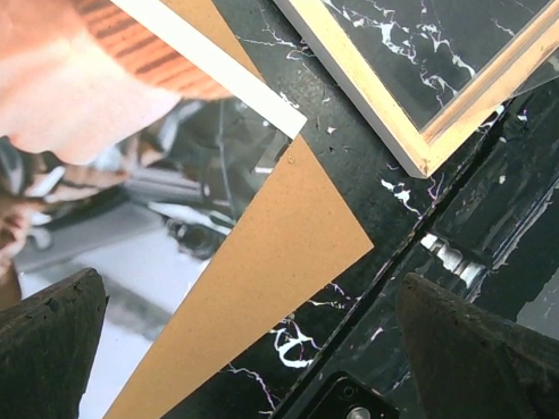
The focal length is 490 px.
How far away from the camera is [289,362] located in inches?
13.80

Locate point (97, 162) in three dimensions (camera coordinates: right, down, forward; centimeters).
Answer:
(-10.7, -2.7, 28.4)

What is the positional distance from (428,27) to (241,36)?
5.12 inches

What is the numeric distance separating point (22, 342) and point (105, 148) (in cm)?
20.6

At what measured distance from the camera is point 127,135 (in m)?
0.287

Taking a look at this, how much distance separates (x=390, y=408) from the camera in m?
0.387

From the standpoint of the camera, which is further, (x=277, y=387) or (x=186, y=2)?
(x=277, y=387)

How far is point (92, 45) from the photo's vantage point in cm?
27.2

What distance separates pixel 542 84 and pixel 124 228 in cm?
32.0

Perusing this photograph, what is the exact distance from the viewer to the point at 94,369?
304mm

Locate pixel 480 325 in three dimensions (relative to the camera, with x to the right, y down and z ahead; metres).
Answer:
(0.040, 0.023, 0.100)

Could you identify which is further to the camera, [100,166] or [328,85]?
[328,85]

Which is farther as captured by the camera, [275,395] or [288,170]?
[275,395]

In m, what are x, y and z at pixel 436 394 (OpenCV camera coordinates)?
(0.038, 0.045, 0.118)

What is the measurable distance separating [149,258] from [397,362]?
209 millimetres

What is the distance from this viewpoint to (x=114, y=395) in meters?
0.311

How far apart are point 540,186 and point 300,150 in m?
0.203

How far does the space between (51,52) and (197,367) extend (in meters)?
0.213

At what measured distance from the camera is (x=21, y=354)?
0.094 meters

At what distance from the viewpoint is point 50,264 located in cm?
28.6

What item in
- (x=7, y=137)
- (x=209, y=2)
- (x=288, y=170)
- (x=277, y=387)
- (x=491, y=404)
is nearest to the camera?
(x=491, y=404)

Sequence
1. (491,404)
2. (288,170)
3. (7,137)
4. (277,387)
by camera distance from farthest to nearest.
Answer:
(277,387) > (288,170) > (7,137) > (491,404)

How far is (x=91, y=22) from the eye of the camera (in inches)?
10.62
